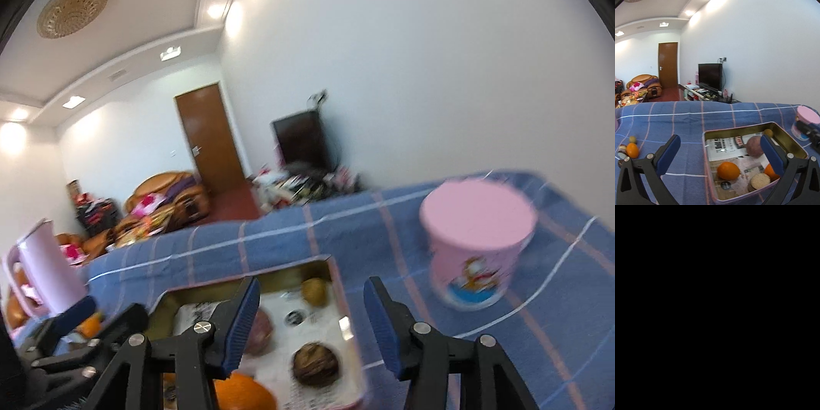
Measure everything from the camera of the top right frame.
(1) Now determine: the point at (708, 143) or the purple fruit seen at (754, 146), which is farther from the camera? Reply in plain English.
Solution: Farther: the point at (708, 143)
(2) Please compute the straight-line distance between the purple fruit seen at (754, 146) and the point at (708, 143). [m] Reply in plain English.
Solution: Straight line: 0.103 m.
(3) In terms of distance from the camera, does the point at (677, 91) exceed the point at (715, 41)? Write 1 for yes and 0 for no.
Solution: 1
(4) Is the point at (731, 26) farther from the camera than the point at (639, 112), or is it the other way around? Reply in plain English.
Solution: Farther: the point at (731, 26)
